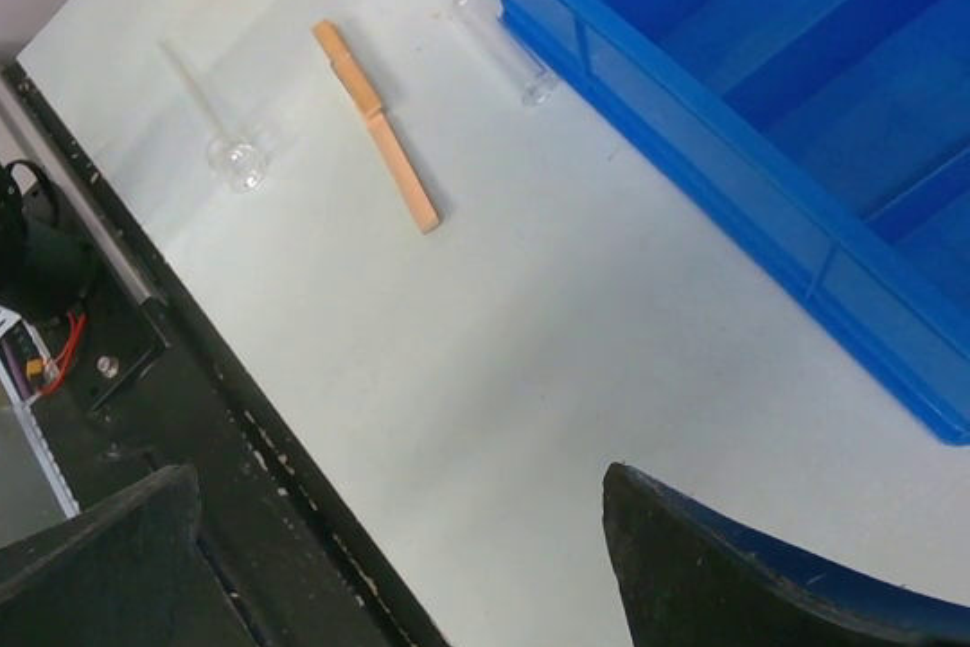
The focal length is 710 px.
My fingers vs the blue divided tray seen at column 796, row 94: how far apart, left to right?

19.1 cm right.

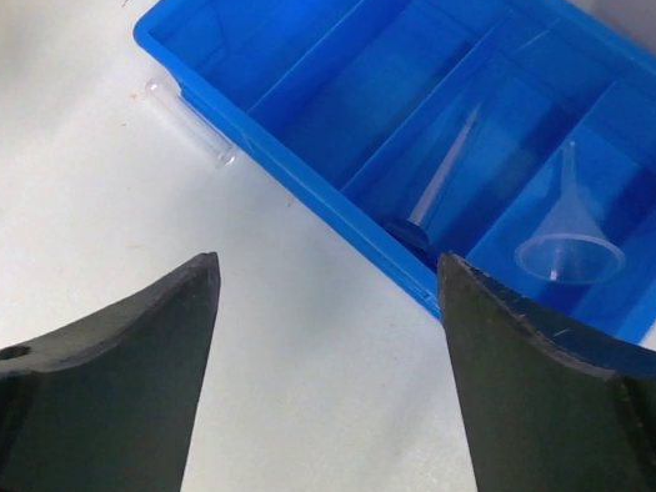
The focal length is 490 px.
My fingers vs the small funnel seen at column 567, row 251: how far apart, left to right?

15.6 cm right.

